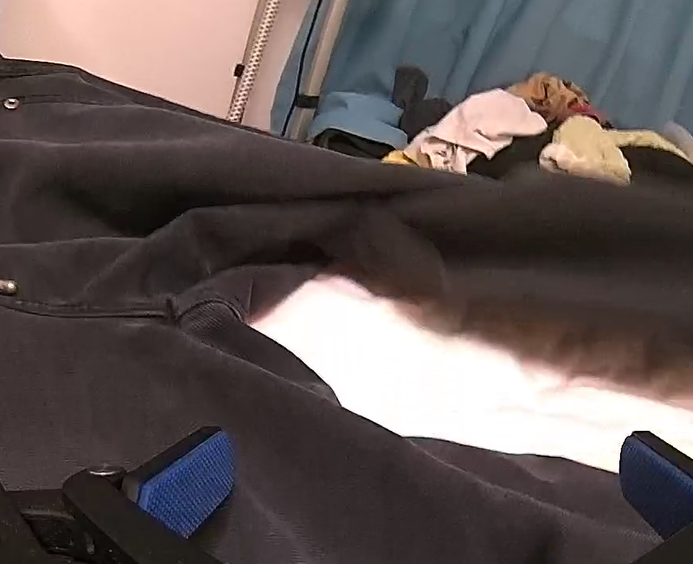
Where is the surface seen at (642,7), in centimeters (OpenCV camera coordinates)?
(68.9, -66.9, 122.1)

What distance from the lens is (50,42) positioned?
1419 mm

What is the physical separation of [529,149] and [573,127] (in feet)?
0.35

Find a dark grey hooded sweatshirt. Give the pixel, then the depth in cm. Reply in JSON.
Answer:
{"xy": [57, 203], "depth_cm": 27.1}

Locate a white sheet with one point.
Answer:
(513, 387)

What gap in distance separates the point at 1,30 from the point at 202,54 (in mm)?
645

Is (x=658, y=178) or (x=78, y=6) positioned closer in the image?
(x=658, y=178)

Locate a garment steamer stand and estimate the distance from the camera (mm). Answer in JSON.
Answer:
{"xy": [340, 7], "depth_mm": 1031}

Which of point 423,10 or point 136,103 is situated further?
point 423,10

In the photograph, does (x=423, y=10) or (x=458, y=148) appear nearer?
(x=458, y=148)

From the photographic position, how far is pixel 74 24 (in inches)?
54.91

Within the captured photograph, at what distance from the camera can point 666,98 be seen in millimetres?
1305

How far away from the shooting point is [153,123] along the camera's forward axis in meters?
0.32

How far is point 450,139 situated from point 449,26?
43.0 centimetres

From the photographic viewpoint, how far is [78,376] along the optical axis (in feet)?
0.62

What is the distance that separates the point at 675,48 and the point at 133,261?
4.793 ft

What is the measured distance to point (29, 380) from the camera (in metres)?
0.18

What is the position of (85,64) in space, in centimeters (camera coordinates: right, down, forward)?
(-71.2, -57.4, 144.1)

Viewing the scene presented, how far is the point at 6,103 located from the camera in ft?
1.06

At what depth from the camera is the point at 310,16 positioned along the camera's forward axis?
3.632 feet
